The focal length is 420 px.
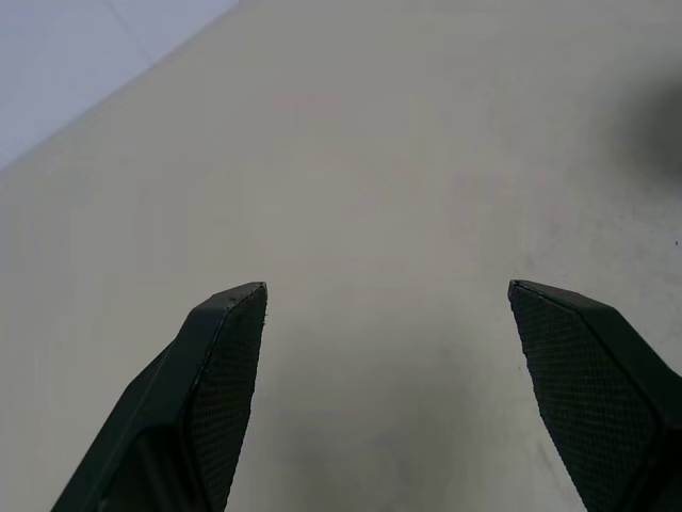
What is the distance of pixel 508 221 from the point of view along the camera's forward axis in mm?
199

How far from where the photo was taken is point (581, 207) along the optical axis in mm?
193

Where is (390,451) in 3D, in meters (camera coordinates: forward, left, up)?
(0.136, -0.016, -0.063)

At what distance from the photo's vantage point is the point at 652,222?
0.179 m

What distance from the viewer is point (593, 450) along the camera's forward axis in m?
0.070

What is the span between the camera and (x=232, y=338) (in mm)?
76

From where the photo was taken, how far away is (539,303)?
88 millimetres

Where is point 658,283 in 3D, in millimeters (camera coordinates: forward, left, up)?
(165, -126, -10)

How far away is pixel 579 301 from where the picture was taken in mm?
80

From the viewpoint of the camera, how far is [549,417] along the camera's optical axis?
8.4cm

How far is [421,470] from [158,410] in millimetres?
99

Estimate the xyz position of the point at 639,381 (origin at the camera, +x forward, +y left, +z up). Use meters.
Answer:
(0.061, -0.044, -0.018)

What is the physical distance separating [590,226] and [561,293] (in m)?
0.122

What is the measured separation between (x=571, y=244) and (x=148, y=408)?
182 mm

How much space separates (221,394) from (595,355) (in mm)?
62

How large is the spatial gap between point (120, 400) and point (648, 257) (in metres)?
0.194

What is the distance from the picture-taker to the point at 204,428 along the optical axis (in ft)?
0.206
